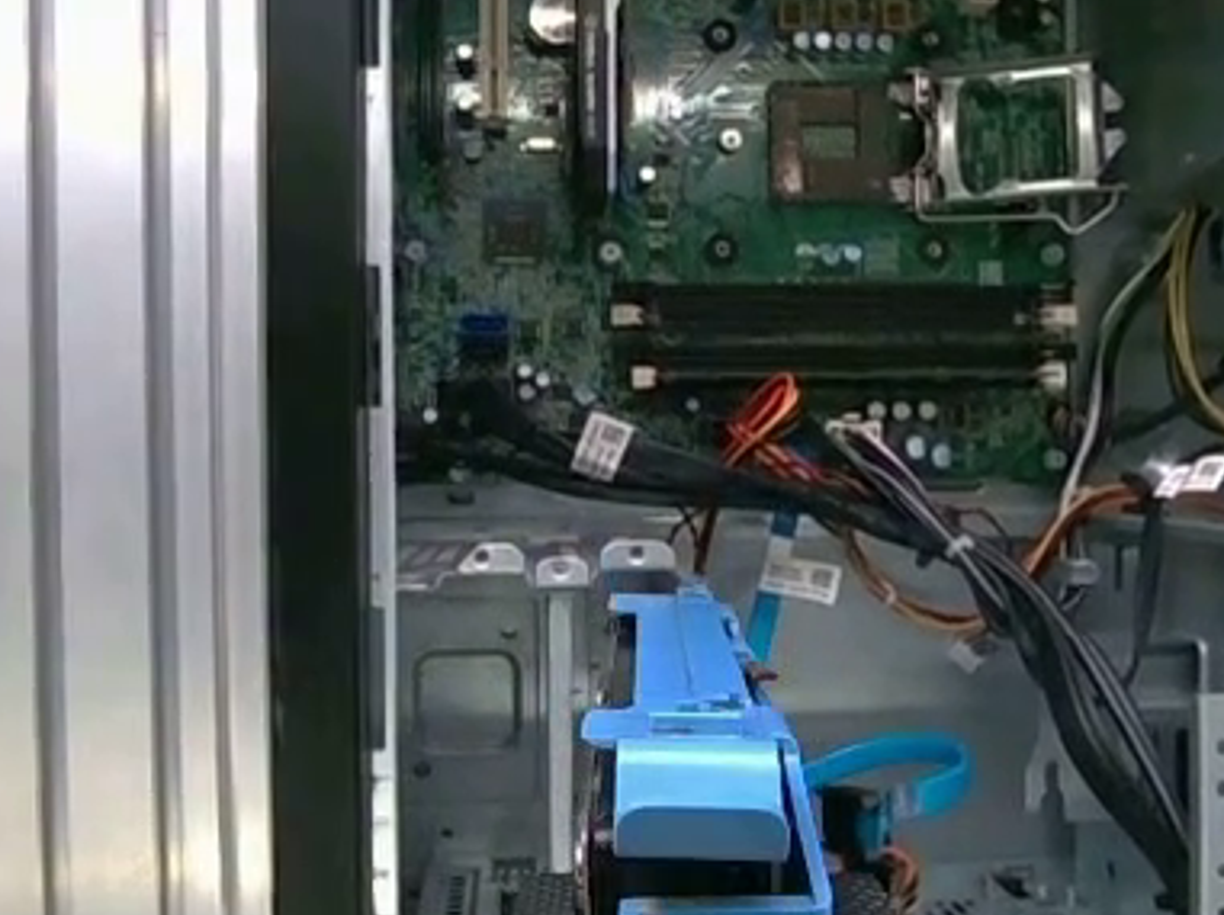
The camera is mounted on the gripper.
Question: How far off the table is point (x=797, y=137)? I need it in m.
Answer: 0.016 m.

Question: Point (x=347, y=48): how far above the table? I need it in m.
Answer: 0.174 m.

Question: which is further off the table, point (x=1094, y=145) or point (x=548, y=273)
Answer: Point (x=1094, y=145).

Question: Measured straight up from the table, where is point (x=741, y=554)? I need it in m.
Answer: 0.044 m.

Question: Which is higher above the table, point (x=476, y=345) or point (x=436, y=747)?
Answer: Point (x=476, y=345).

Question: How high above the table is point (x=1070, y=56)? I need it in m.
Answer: 0.037 m.

